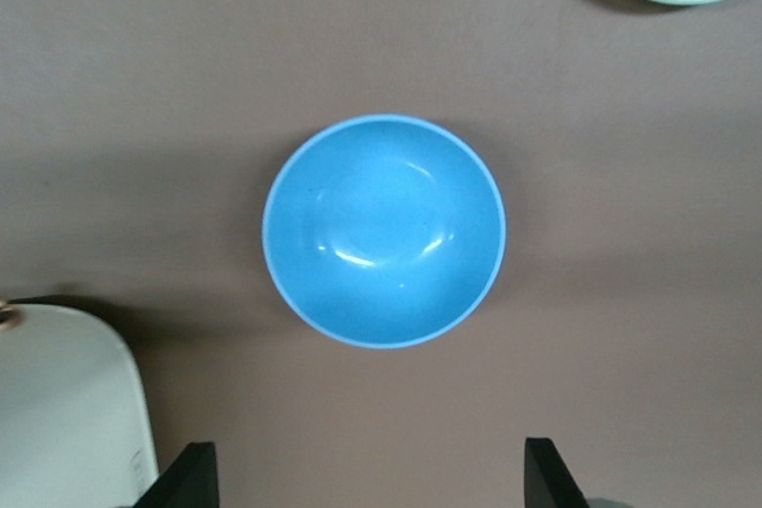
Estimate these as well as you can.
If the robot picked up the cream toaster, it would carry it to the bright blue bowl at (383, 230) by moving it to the right in the frame.
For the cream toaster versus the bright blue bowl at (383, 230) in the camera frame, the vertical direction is down.
